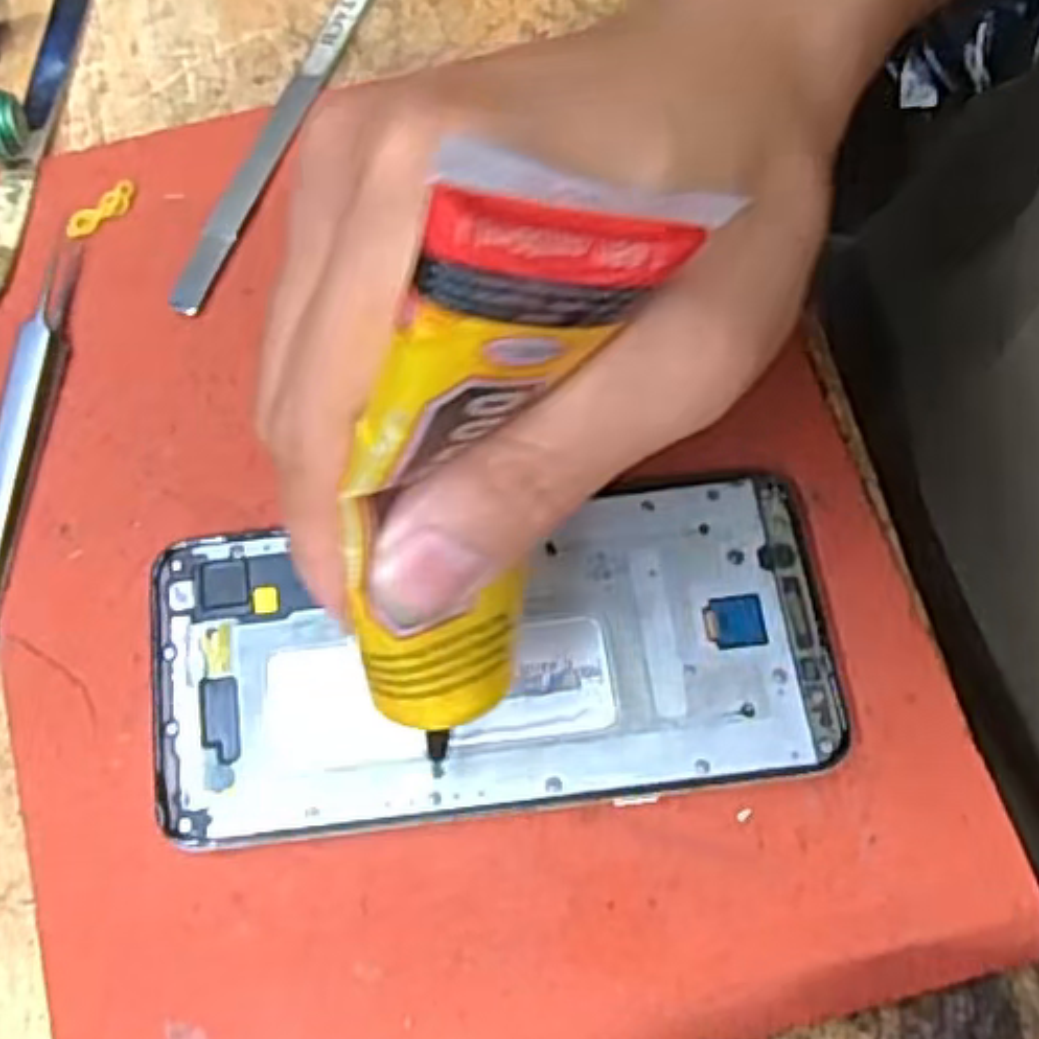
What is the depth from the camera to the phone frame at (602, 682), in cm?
26.3
